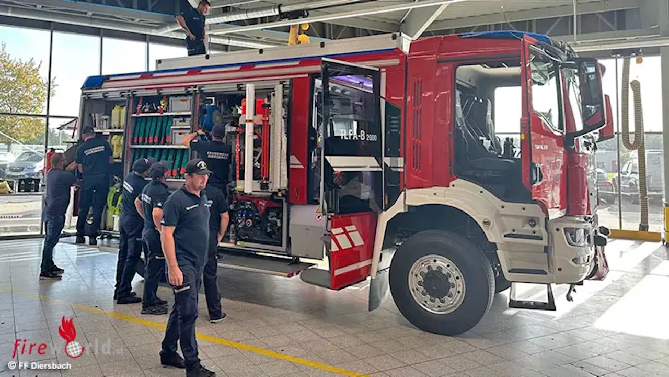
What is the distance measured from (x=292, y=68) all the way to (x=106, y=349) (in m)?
3.65

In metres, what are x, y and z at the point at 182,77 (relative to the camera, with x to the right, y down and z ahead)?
(-2.16, -1.57, 6.87)

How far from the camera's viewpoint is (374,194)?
5.36 m

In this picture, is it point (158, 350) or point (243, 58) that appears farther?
point (243, 58)

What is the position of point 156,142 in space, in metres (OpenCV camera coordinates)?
(-2.67, -0.68, 7.23)

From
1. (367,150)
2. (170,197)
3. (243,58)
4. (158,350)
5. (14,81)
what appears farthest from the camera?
(14,81)

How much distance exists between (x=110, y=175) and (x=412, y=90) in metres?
5.00

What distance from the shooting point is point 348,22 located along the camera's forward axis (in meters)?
13.1

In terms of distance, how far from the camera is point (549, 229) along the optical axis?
4.54 meters

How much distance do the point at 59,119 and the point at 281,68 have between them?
8681 mm

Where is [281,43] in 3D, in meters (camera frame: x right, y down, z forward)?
(-1.47, -4.05, 13.52)

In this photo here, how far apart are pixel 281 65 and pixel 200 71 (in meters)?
1.43

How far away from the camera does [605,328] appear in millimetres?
5246

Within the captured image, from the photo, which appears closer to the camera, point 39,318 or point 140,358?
point 140,358

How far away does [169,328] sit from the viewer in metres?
3.97

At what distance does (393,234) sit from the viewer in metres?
5.52

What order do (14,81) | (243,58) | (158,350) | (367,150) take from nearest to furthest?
(158,350)
(367,150)
(243,58)
(14,81)

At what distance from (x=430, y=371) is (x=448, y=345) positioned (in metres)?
0.71

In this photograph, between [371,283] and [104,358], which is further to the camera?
[371,283]

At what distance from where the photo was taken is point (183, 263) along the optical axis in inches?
147

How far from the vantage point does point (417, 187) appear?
16.6 ft

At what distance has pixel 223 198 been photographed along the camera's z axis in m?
4.97

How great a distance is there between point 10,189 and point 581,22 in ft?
50.0
